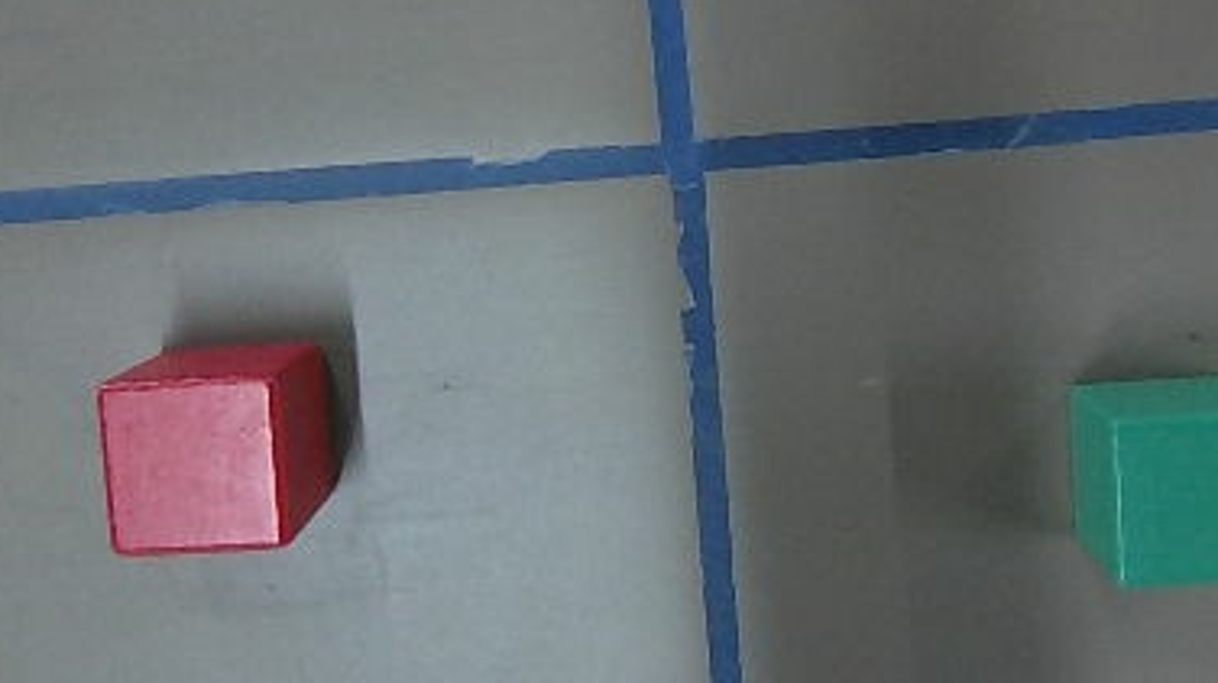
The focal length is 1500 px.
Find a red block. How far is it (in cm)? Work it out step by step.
Location: (221, 461)
Edges: (106, 460), (332, 438)
Size in the image = √((332 − 106)² + (460 − 438)²) = 227 px
Physical size ≈ 6.3 cm
Distance from the camera = focal length × physical size / size in the image = 1500 × 6.3 / 227 = 41.6 cm
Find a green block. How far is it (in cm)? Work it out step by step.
Location: (1177, 454)
Edges: (1175, 381), (1186, 585)
Size in the image = √((1186 − 1175)² + (585 − 381)²) = 204 px
Physical size ≈ 5.7 cm
Distance from the camera = focal length × physical size / size in the image = 1500 × 5.7 / 204 = 41.9 cm
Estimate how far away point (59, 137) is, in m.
0.431
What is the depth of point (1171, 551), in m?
0.409
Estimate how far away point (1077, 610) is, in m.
0.460
